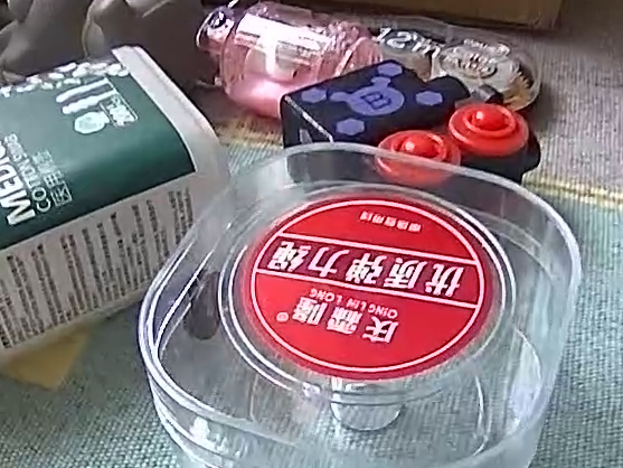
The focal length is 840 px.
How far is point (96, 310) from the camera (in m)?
0.181
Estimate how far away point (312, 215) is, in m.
0.158
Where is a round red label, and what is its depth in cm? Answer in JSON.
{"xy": [357, 283], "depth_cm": 14.6}
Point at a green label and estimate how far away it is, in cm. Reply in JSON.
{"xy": [15, 162], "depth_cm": 16.6}
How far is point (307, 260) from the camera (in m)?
0.150
